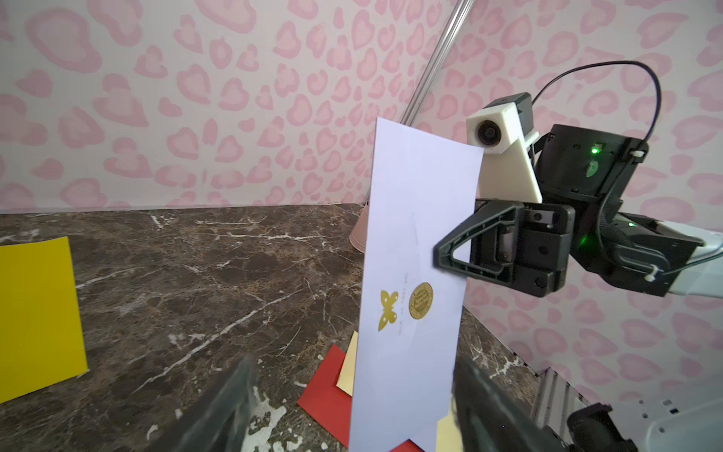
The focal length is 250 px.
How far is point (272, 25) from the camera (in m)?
0.48
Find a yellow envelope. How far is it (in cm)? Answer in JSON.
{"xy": [448, 430], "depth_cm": 40.5}
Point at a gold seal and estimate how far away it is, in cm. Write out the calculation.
Position in the image: (420, 300)
Edge pixels: (415, 318), (426, 283)
Size in pixels = √((426 - 415)² + (318 - 283)²) = 37 px
Real size ≈ 2.4 cm
Depth = focal length · real size / size in pixels = 250 · 2.4 / 37 = 16.2 cm
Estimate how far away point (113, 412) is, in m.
0.26
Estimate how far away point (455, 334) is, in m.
0.21
